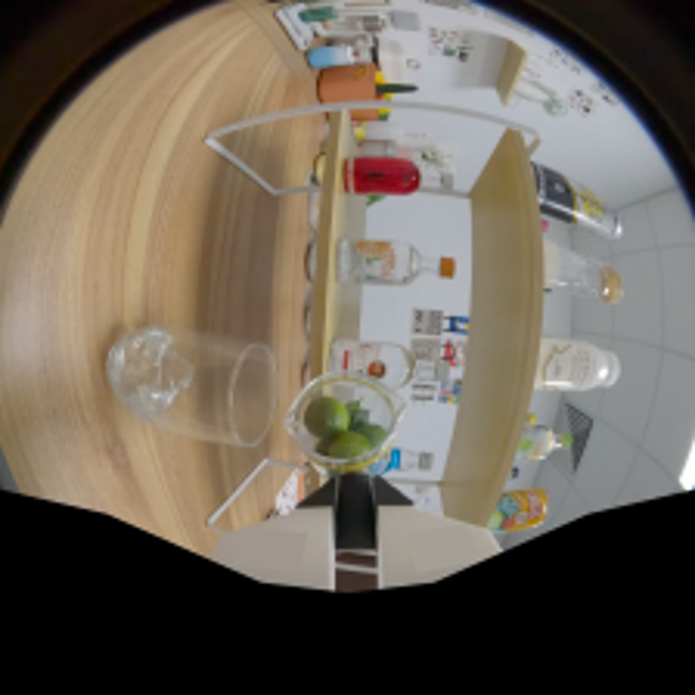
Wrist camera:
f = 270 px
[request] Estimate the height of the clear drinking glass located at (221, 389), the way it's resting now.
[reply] The clear drinking glass located at (221, 389) rises 13.7 cm from the table.
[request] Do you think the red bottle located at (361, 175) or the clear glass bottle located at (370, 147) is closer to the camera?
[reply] Of the red bottle located at (361, 175) and the clear glass bottle located at (370, 147), the shallower in depth is the red bottle.
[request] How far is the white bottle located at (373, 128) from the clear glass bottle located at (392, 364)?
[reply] The estimated distance from the clear glass bottle located at (392, 364) to the white bottle located at (373, 128) is 68.8 cm.
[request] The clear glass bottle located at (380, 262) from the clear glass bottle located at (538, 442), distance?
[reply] The distance from the clear glass bottle located at (380, 262) to the clear glass bottle located at (538, 442) is 22.4 cm.
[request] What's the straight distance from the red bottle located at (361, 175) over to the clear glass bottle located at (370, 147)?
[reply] The estimated distance from the clear glass bottle located at (370, 147) to the red bottle located at (361, 175) is 51.0 cm.
